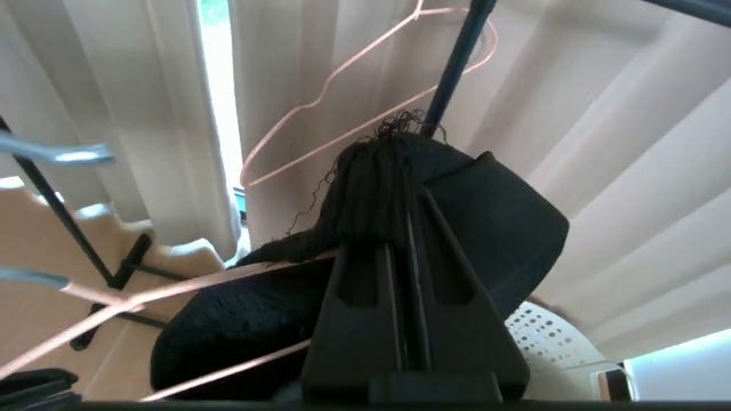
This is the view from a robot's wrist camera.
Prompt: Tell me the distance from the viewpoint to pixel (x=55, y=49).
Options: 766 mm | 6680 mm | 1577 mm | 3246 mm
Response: 766 mm

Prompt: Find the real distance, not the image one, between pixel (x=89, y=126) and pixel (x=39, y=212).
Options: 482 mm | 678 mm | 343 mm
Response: 678 mm

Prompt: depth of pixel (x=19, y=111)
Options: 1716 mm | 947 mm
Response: 947 mm

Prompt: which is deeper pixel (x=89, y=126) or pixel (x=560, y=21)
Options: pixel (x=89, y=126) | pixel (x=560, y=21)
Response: pixel (x=89, y=126)

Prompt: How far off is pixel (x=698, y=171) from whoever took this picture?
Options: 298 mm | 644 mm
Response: 644 mm

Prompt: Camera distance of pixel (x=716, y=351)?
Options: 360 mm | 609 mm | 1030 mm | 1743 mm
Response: 1030 mm

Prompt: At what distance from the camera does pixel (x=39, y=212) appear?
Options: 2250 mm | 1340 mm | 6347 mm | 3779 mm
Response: 1340 mm

